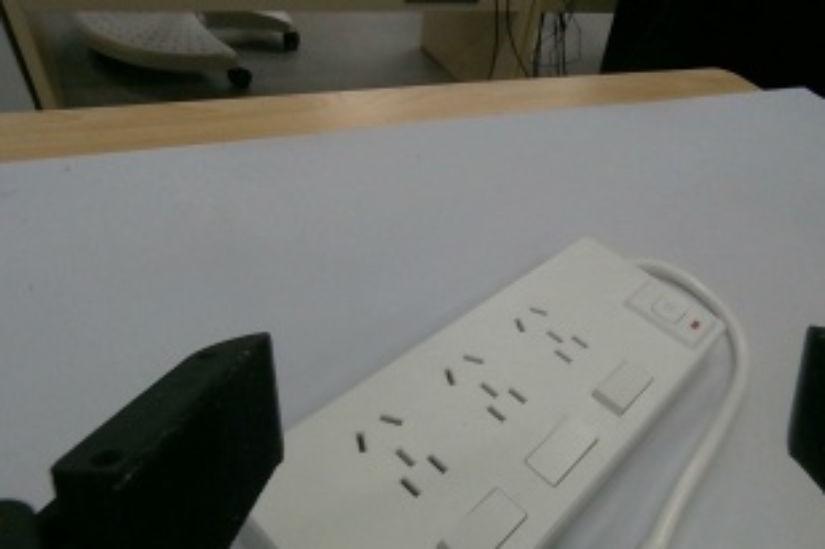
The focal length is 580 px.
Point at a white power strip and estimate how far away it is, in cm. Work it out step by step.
Location: (440, 472)
Edge pixels: (388, 365), (568, 518)
Size in the image = sqrt((568 - 388)**2 + (518 - 365)**2) = 236 px
True size ~ 8.5 cm
Distance from the camera = focal length * true size / size in the image = 580 * 8.5 / 236 = 20.9 cm
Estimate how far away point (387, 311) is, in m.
0.275
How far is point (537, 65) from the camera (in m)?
1.822
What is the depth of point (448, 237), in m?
0.325
